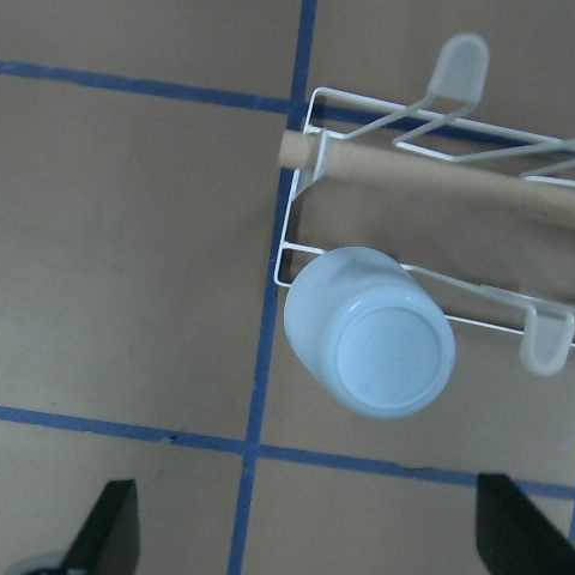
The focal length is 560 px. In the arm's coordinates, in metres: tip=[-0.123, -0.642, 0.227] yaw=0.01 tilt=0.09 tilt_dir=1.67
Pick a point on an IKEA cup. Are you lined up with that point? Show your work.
IKEA cup: at (364, 328)
Going straight down, the gripper lands at: (283, 363)
Gap right in the image ≈ 0.029 m
Gap up in the image ≈ 0.039 m
Image right, in the arm's axes = (cos(yaw), sin(yaw)) = (cos(0.01), sin(0.01)) = (1.000, 0.010)
Image up, in the arm's axes = (-sin(yaw), cos(yaw)) = (-0.010, 1.000)
Move = gap right · image right + gap up · image up = 0.029 · (1.000, 0.010) + 0.039 · (-0.010, 1.000) = (0.029, 0.039) m
New position = tip + move = (-0.123, -0.642) + (0.029, 0.039) = (-0.094, -0.603) m
Length of the move = √(0.029² + 0.039²) = 0.049 m
Lined up (within 0.02 m)? 0.049 ≥ 0.02, so no
